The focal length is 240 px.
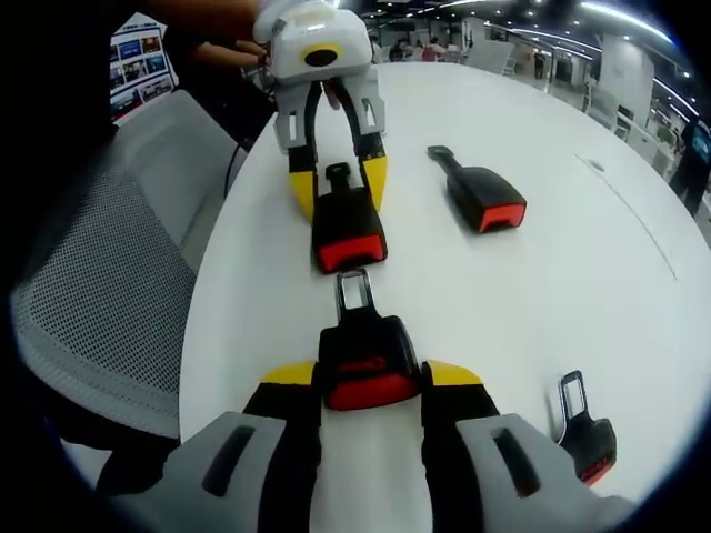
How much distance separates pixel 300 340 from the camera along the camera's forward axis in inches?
5.75

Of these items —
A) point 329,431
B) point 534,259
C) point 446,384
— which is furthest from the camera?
point 534,259

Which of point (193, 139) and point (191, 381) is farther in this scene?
point (193, 139)

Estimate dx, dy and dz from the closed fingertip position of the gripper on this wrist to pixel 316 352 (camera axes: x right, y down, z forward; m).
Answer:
(-0.034, -0.004, 0.014)

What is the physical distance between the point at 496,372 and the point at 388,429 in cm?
7.1

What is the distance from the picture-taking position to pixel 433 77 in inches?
27.77

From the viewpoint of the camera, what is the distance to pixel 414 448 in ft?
0.314

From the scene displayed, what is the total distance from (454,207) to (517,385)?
0.161m

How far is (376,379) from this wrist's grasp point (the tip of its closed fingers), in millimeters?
25

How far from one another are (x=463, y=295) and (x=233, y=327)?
0.171 metres

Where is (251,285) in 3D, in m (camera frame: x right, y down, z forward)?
(-0.093, 0.020, 0.180)

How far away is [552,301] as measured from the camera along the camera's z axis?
0.132 metres

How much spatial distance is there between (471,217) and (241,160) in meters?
0.391

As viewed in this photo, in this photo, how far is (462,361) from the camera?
0.123 metres

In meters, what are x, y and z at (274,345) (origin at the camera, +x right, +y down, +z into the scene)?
(-0.060, 0.057, 0.145)

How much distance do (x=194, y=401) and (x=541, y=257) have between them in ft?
0.984

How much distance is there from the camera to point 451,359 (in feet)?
0.411

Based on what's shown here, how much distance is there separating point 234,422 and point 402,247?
16.1 centimetres

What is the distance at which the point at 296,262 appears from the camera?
18.9 centimetres

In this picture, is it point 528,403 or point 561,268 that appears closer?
point 528,403

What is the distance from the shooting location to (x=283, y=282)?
0.582 feet

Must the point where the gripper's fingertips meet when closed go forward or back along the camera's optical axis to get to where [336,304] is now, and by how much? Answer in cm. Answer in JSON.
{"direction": "forward", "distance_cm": 3.3}

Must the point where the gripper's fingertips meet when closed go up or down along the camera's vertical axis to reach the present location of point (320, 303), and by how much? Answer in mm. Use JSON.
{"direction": "up", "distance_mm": 33}

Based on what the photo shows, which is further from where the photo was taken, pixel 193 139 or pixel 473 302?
pixel 193 139

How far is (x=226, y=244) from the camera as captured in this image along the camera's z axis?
218mm

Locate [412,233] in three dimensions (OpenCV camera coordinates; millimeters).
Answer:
(41, -24, 191)

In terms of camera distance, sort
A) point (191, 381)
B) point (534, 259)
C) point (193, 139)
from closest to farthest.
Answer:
point (191, 381) → point (534, 259) → point (193, 139)
